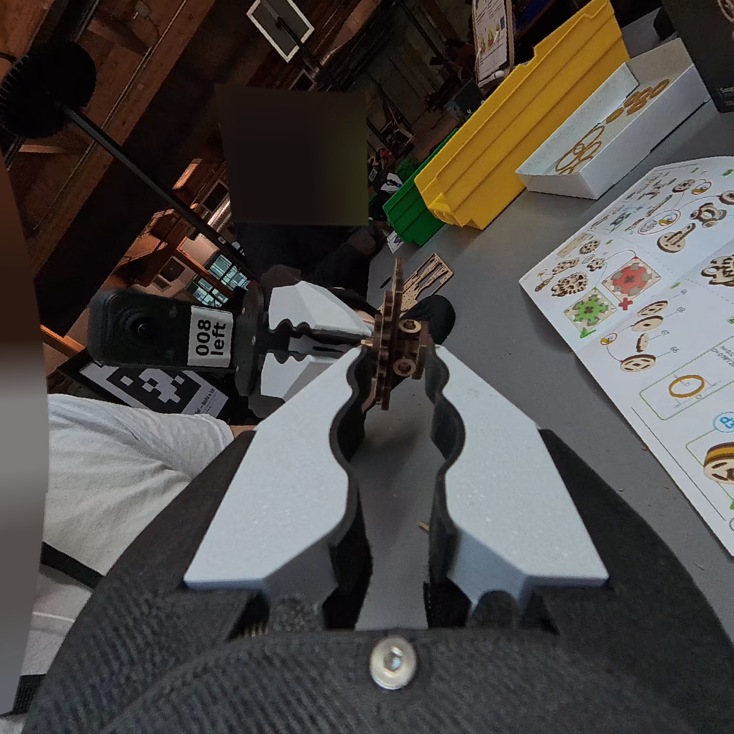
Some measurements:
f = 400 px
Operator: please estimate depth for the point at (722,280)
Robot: 195 millimeters
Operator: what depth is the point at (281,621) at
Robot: 57 millimeters
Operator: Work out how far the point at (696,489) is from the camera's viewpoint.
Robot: 146 millimeters
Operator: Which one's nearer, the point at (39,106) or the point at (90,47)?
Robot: the point at (39,106)
